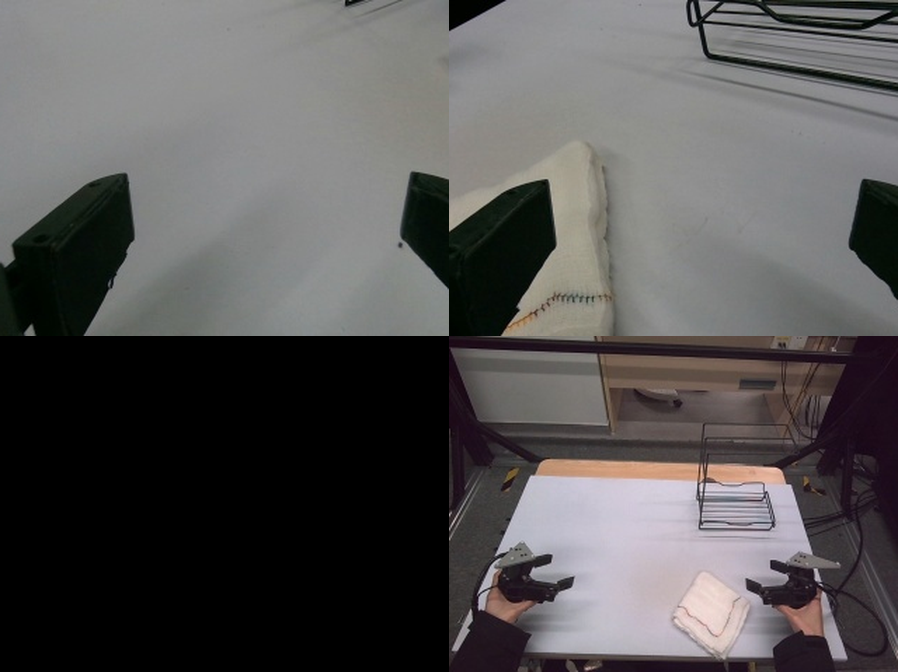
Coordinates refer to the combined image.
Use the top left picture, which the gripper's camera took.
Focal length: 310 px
<question>In this picture, how far from the camera is pixel (x=442, y=16)?</question>
<answer>The camera is 38.0 centimetres from pixel (x=442, y=16).</answer>
<question>What's the range from the camera to pixel (x=279, y=207)?</question>
<answer>17.2 centimetres, roughly.</answer>
<question>What's the depth to pixel (x=111, y=306)?</question>
<answer>That's 13.1 centimetres.</answer>
<question>the camera and pixel (x=398, y=282) less than 10 centimetres apart?</question>
<answer>No.</answer>
<question>How far does the camera sit from pixel (x=82, y=58)?</question>
<answer>The camera is 24.1 centimetres from pixel (x=82, y=58).</answer>
<question>what is distance between pixel (x=442, y=16) and pixel (x=111, y=306)</question>
<answer>I get 48.6 centimetres.</answer>
<question>Which is closest to the camera between pixel (x=254, y=241) and pixel (x=354, y=61)?</question>
<answer>Should be pixel (x=254, y=241).</answer>
